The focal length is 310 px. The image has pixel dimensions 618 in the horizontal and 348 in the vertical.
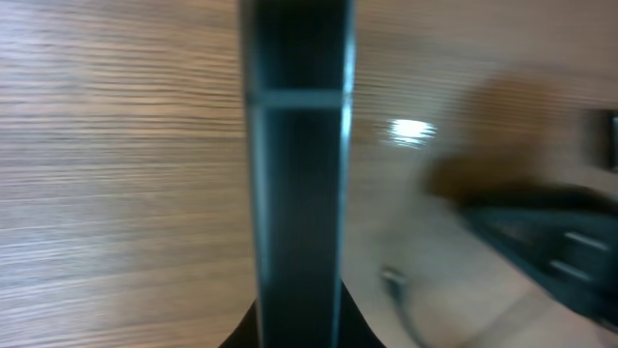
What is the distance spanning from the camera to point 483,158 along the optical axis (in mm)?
226

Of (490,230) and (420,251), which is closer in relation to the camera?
(490,230)

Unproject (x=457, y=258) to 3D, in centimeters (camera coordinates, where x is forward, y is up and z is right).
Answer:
(25.8, -6.9, 12.2)

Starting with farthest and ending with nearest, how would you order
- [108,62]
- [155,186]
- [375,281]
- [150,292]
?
[375,281], [150,292], [155,186], [108,62]

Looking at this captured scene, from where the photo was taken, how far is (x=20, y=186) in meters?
0.144

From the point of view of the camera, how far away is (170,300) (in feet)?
0.622

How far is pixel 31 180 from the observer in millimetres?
145

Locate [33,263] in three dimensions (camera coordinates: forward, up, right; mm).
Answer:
(158, -45, -141)

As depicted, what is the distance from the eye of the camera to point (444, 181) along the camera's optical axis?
8.78 inches

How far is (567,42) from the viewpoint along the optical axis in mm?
212

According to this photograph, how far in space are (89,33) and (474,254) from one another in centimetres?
29.7

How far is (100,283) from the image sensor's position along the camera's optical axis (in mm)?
173

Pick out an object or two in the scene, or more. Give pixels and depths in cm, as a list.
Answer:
- phone (296, 165): 4.8 cm

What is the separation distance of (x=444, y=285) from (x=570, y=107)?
0.170 m

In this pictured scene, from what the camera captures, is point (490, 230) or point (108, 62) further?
point (490, 230)

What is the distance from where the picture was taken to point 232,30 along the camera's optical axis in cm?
14.8

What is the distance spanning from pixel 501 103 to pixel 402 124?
7.9 centimetres

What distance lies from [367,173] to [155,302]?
5.96 inches
